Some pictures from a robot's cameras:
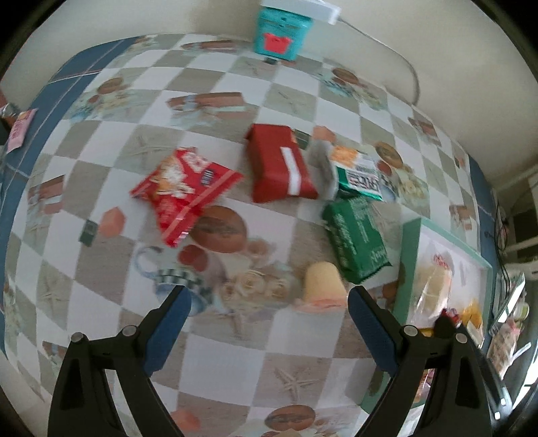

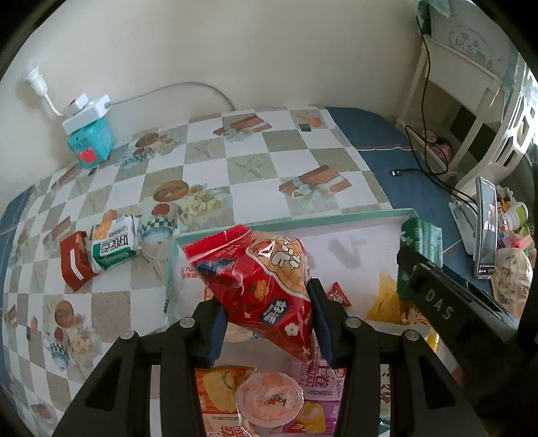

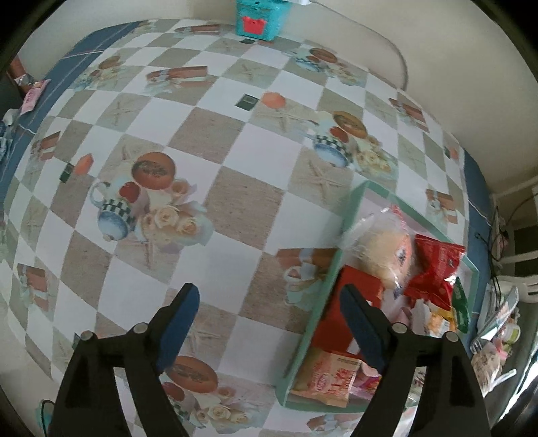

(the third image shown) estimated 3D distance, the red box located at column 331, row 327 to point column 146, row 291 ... 159 mm
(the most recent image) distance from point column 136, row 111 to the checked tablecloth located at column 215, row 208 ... 170 mm
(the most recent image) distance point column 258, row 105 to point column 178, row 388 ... 321 mm
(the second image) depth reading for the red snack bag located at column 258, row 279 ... 87 mm
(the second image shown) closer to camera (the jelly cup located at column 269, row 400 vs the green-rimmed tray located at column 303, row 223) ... the jelly cup
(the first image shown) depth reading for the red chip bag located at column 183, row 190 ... 135 mm
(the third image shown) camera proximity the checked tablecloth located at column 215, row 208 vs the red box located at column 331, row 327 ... the red box
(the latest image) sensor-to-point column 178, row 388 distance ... 144 mm
